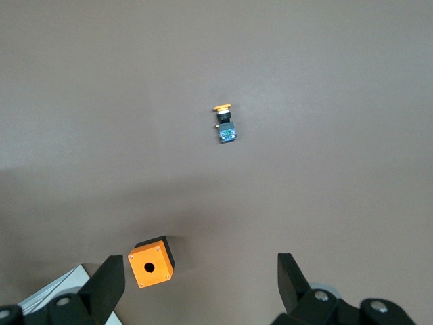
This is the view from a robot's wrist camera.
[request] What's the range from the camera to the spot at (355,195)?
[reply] 59.8 centimetres
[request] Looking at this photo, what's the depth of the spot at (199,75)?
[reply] 56.9 centimetres
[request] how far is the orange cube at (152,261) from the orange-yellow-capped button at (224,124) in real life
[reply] 32.6 centimetres
